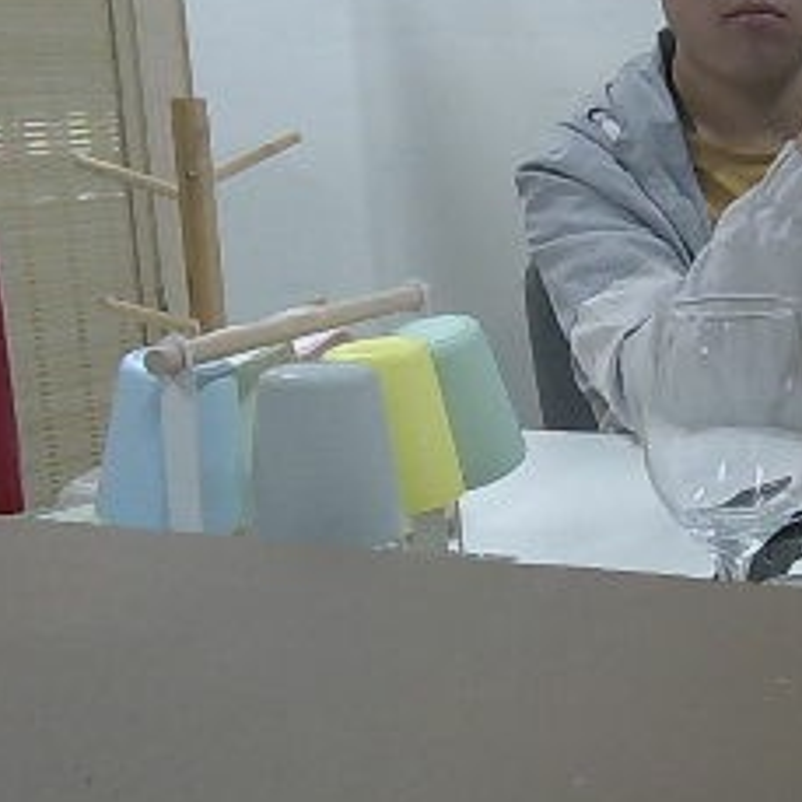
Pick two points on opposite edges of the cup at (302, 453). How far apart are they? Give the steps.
Real size ≈ 6.3 cm
Edge pixels: (253, 453), (390, 453)
Size in pixels = 390 − 253 = 137 px
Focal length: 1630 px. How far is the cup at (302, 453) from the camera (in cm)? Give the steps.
Distance = focal length × real size / size in pixels = 1630 × 6.3 / 137 = 75.0 cm
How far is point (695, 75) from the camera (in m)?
1.44
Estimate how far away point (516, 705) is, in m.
0.49
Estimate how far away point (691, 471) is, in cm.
67.6
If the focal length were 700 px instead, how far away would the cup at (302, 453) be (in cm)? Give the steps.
Distance = focal length × real size / size in pixels = 700 × 6.3 / 137 = 32.2 cm
